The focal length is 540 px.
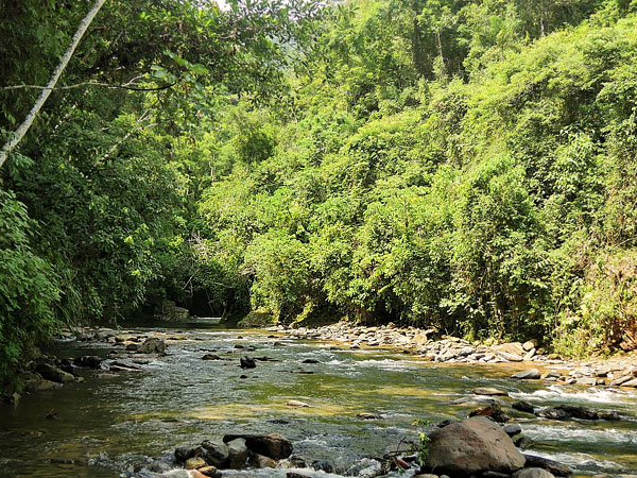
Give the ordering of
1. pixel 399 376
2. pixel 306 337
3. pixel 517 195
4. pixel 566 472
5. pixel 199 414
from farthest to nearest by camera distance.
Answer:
pixel 306 337, pixel 517 195, pixel 399 376, pixel 199 414, pixel 566 472

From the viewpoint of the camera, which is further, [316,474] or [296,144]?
[296,144]

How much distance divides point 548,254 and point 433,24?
108ft

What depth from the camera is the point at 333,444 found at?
603 centimetres

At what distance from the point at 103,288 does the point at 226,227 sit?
25052 millimetres

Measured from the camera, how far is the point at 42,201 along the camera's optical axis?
790 cm

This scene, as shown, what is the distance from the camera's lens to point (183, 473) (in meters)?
4.74

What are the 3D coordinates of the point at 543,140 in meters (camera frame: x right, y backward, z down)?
(7.43, -18.52, -3.27)

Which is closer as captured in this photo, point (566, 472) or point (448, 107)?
point (566, 472)

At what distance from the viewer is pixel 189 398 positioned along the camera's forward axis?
27.8 feet

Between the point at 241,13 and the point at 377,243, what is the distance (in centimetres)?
1200

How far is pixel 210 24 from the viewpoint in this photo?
906 centimetres

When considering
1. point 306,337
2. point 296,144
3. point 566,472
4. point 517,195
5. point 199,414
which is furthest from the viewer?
point 296,144

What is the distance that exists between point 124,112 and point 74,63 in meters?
4.39

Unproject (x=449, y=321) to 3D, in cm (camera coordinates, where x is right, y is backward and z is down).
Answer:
(405, -1710, 256)

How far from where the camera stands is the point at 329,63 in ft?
29.3

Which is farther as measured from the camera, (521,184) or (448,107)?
(448,107)

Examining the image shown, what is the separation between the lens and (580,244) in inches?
529

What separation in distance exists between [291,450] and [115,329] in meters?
18.0

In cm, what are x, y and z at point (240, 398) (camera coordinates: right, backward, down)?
(-126, -857, 256)

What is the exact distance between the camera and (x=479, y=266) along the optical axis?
583 inches

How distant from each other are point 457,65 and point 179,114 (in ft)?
118

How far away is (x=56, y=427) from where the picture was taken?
251 inches
